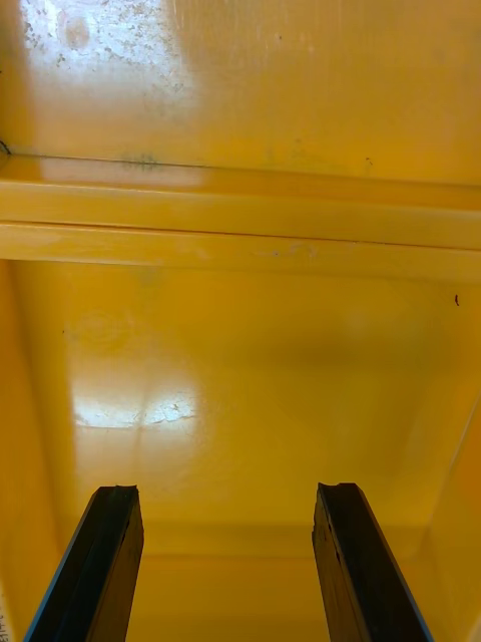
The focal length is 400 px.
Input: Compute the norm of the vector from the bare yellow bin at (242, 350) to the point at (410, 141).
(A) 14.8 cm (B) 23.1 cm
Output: A
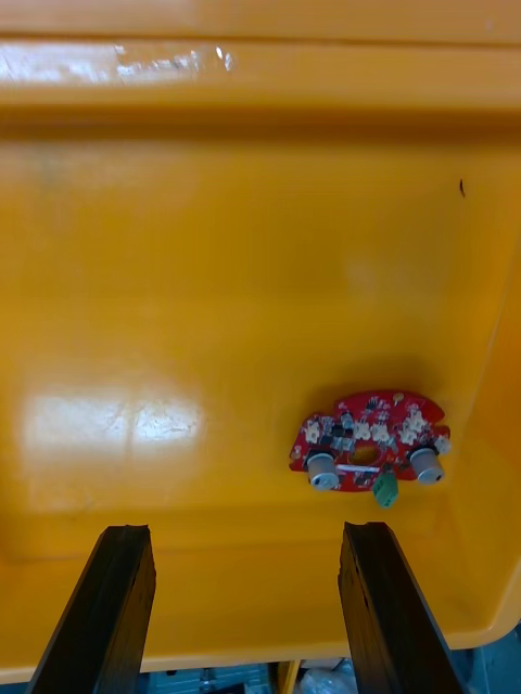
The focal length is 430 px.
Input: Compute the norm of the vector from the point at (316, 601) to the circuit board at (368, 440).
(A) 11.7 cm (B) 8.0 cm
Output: A
